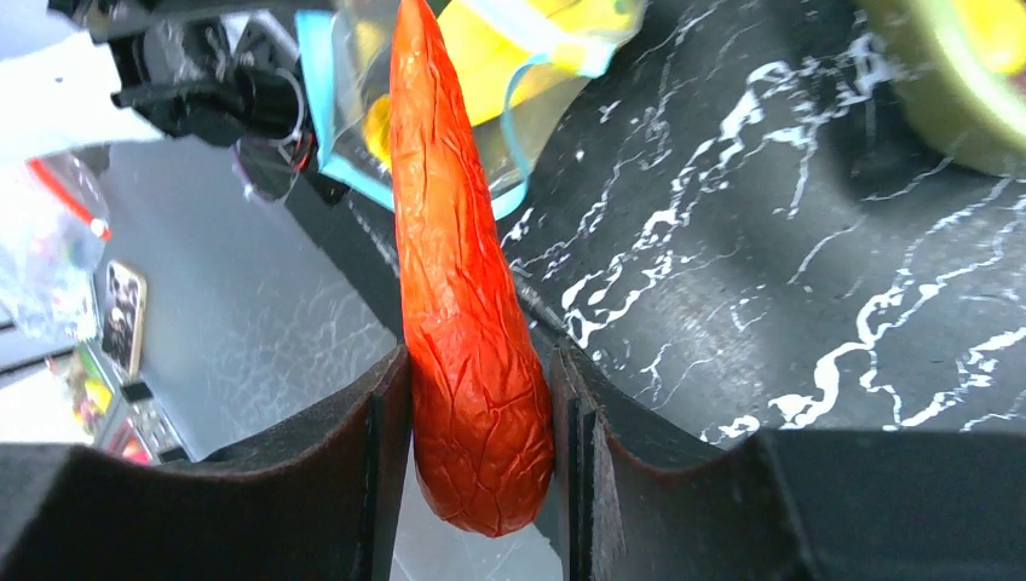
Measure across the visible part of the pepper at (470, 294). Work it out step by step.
Physical size ≈ 12.9 cm
Edge pixels: (451, 63), (491, 537)
Apparent size = √((491 − 451)² + (537 − 63)²) = 476 px
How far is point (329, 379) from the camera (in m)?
0.519
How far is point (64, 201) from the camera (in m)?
0.659
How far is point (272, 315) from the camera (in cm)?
54.9
